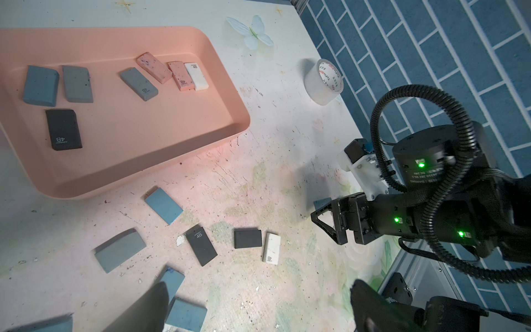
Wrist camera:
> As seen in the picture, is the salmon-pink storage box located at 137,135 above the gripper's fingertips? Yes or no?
Yes.
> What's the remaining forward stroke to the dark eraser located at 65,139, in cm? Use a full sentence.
Depth-wise, along the approach, the dark eraser located at 65,139 lies in front of the fingers by 15.4 centimetres.
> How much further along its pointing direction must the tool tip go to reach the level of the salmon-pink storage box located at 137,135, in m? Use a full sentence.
The axial distance from the jaws to the salmon-pink storage box located at 137,135 is 0.199 metres.
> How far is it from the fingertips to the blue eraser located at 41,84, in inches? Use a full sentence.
The gap from the gripper tips to the blue eraser located at 41,84 is around 13.0 inches.
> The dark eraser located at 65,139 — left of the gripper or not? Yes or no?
Yes
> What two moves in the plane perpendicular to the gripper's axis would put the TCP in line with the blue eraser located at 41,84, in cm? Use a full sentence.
In the end effector's frame, pointing the fingers straight at the blue eraser located at 41,84 calls for a shift of 26.1 centimetres to the left and 8.2 centimetres up.
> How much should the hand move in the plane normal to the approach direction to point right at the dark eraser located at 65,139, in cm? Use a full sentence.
The alignment correction needed for the dark eraser located at 65,139 in the gripper frame is 23.0 centimetres to the left and 2.8 centimetres up.
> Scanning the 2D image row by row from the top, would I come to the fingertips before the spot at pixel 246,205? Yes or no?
No.
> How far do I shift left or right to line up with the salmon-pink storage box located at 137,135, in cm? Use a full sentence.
Lining my fingers up with the salmon-pink storage box located at 137,135 takes a sideways move of 17.3 centimetres to the left.
